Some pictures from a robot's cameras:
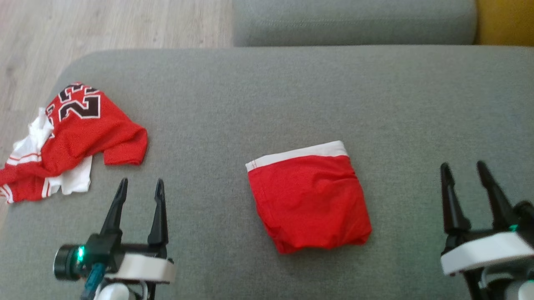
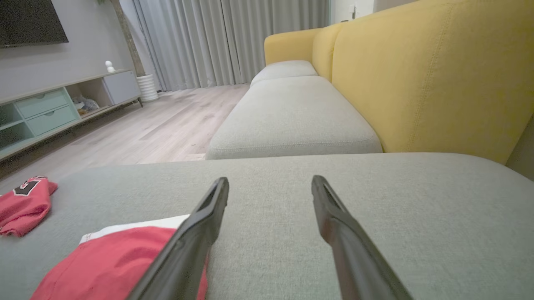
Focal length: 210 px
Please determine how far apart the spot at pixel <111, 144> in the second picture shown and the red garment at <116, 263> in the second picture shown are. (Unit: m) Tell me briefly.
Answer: I get 1.94 metres.
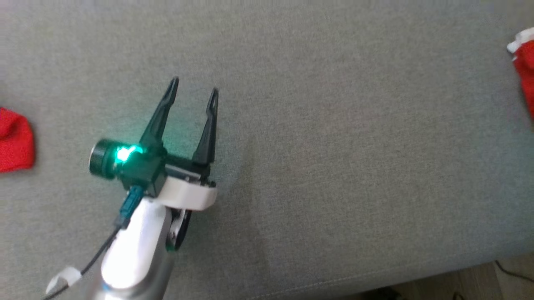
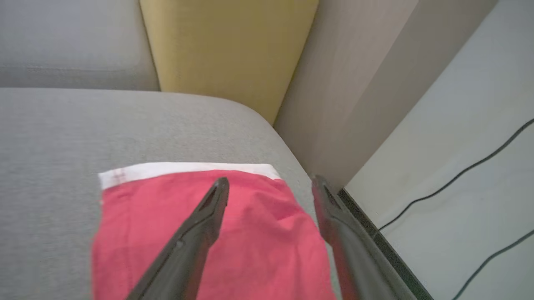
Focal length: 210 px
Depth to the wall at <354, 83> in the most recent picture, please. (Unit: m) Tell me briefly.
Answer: About 0.41 metres.
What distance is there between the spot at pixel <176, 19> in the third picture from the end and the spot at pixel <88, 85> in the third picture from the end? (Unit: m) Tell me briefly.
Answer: That's roughly 1.81 metres.
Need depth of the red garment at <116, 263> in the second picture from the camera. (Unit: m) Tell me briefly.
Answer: Approximately 0.21 metres.
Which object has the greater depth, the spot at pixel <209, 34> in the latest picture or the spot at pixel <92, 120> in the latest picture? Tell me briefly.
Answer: The farther one is the spot at pixel <209, 34> in the latest picture.
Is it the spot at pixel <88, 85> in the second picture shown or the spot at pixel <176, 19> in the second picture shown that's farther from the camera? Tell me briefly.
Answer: Looks like the spot at pixel <176, 19> in the second picture shown.
